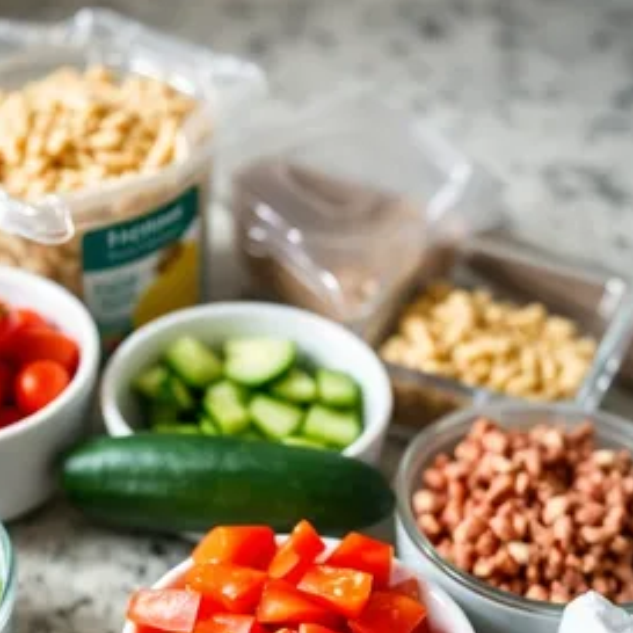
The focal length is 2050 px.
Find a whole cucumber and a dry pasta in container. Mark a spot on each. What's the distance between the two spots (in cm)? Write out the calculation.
Whole cucumber: at (221, 485), depth ≈ 79.9 cm
Dry pasta in container: at (75, 158), depth ≈ 84.5 cm
Offset across the image ≈ 15.1 cm
Depth offset = 84.5 - 79.9 = 4.6 cm
Straight-line distance = sqrt(offset across the image^2 + depth offset^2) = sqrt(15.1^2 + 4.6^2) = 15.8 cm
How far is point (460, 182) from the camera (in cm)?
94.9
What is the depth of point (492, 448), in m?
0.796
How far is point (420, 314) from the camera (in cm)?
89.6
